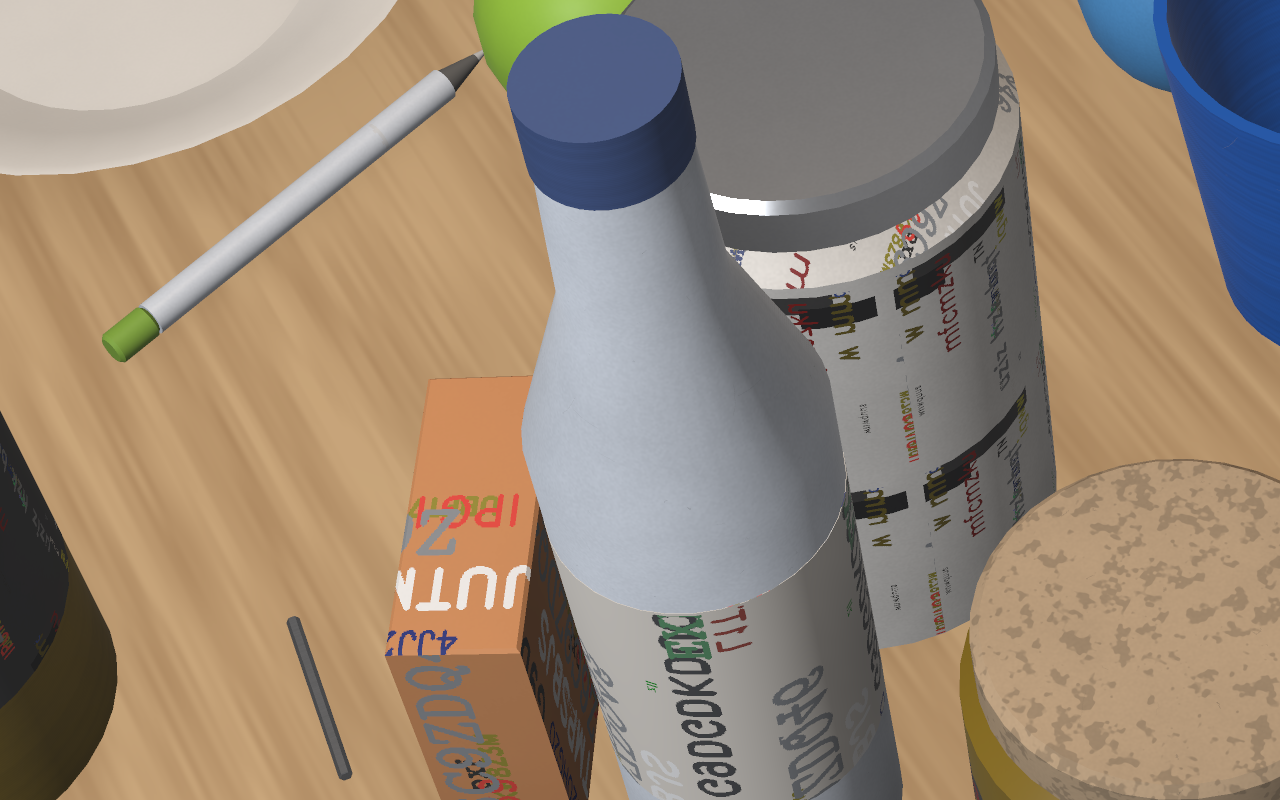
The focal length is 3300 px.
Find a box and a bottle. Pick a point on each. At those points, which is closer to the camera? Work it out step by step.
Box: pixel (487, 610), depth ≈ 68.3 cm
Bottle: pixel (687, 454), depth ≈ 60.0 cm
Comparison: 60.0 < 68.3
Answer: bottle
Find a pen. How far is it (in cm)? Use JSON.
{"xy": [285, 210], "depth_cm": 85.9}
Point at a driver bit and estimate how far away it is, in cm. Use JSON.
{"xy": [319, 698], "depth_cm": 76.8}
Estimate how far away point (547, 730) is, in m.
0.70
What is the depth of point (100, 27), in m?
0.92
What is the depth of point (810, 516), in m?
0.62
